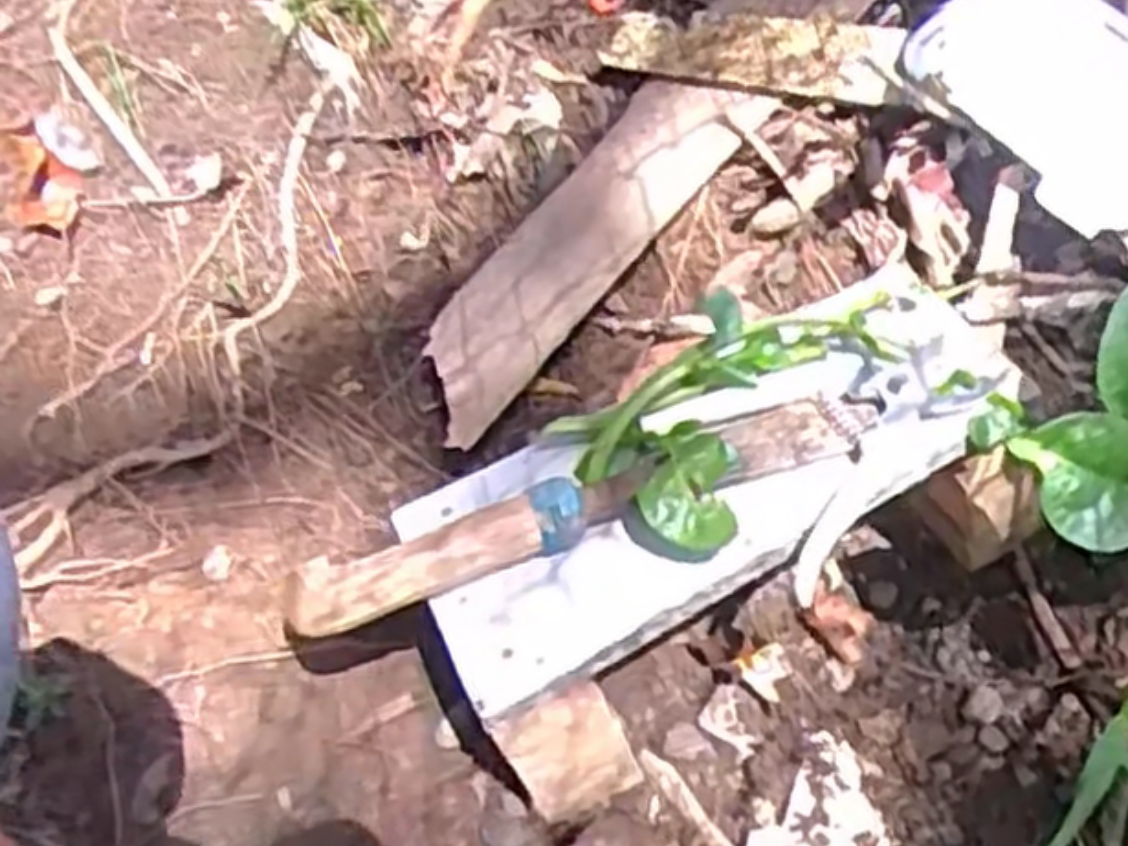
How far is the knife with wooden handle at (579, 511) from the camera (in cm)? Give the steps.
Edge pixels: (283, 613), (861, 413)
Real span ≈ 26.8 cm
Apparent span = √((861 − 283)² + (613 − 413)²) = 612 px
Focal length ≈ 1300 px
Depth = focal length × real span ÷ apparent span = 1300 × 26.8 ÷ 612 = 56.9 cm
